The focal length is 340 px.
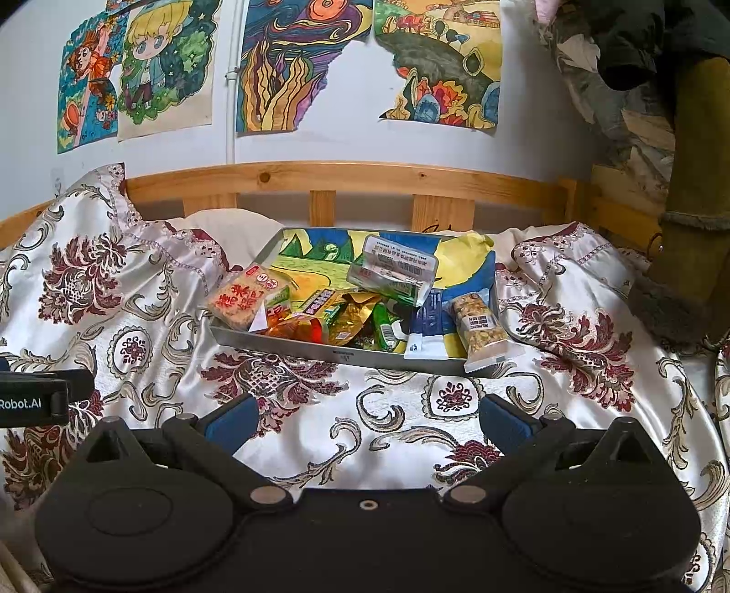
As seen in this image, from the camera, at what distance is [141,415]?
0.280m

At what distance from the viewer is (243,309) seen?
1.346 feet

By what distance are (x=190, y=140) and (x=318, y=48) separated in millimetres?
324

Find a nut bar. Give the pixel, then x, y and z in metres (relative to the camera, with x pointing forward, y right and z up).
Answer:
(479, 330), at (0.331, 0.111, -0.016)

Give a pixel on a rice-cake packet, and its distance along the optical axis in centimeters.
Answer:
[242,296], 42.6 centimeters

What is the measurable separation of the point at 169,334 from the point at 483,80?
0.721 m

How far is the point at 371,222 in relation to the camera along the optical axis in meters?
0.647

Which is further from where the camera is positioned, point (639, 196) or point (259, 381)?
point (639, 196)

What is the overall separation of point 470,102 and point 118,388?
0.752m

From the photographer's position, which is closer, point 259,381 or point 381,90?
point 259,381

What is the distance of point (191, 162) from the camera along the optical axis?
60.6 centimetres

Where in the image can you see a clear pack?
(395,269)

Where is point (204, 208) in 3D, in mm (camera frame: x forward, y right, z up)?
(594, -324, 209)

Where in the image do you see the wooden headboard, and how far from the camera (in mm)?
[347, 180], 581 mm

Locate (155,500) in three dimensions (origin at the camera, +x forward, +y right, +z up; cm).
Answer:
(4.6, -3.9, -3.4)

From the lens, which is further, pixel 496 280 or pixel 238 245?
pixel 238 245

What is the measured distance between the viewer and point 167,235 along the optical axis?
19.32 inches

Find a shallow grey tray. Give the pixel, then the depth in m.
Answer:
(320, 350), 0.381 m

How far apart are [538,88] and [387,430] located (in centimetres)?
71.8

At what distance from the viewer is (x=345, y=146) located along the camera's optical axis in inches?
24.17

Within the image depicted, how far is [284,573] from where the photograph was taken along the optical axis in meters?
0.037

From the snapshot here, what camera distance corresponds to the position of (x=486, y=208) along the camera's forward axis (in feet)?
2.038
